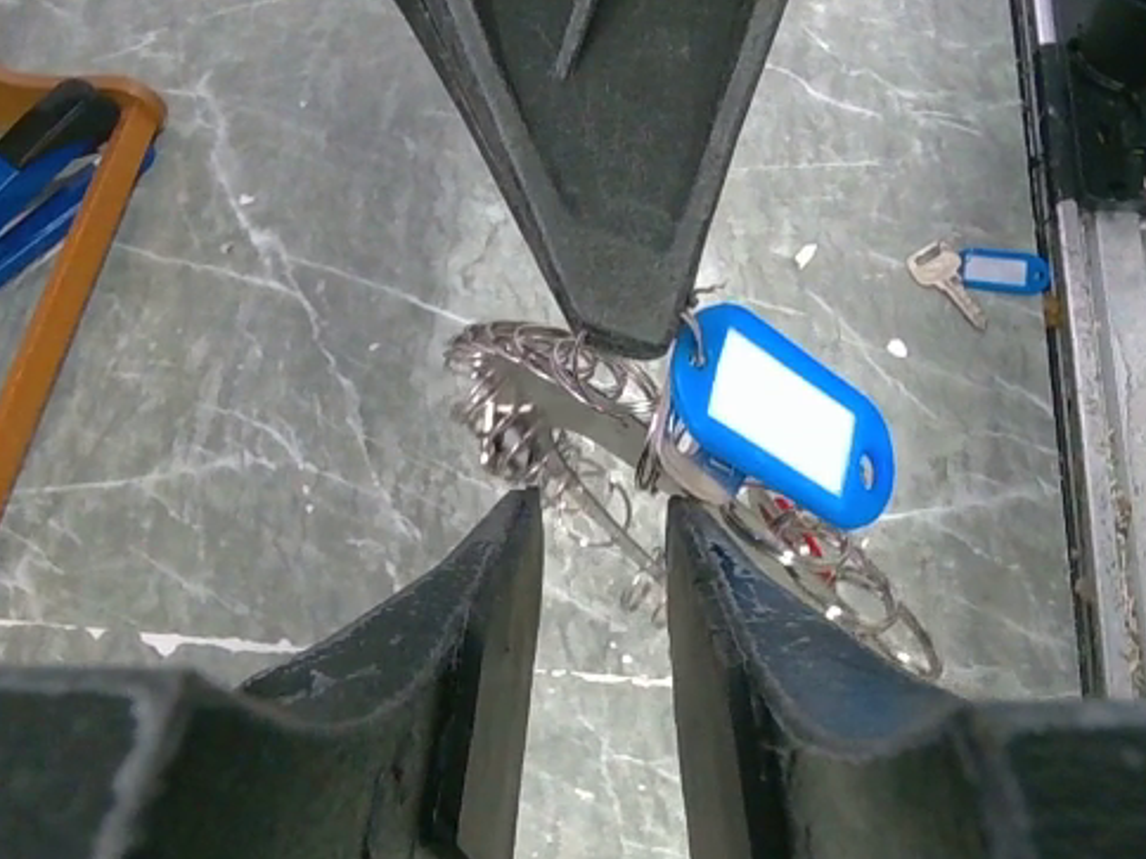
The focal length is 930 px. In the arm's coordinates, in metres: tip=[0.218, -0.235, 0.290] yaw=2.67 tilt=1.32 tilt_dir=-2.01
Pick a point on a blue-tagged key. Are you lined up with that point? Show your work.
Blue-tagged key: pixel (763, 408)
Going straight down, the gripper lands at: (701, 725)
Offset right in the picture ≈ 0.023 m
Offset up in the picture ≈ 0.010 m
Picture right, in the arm's axes = (cos(yaw), sin(yaw)) = (cos(2.67), sin(2.67)) = (-0.891, 0.454)
Picture up, in the arm's axes = (-sin(yaw), cos(yaw)) = (-0.454, -0.891)
Move = offset right × picture right + offset up × picture up = 0.023 × (-0.891, 0.454) + 0.010 × (-0.454, -0.891) = (-0.025, 0.002) m
New position = tip + move = (0.218, -0.235) + (-0.025, 0.002) = (0.193, -0.233) m
Length of the move = √((-0.025)² + 0.002²) = 0.025 m
Lined up (within 0.02 m)? 0.025 ≥ 0.02, so no
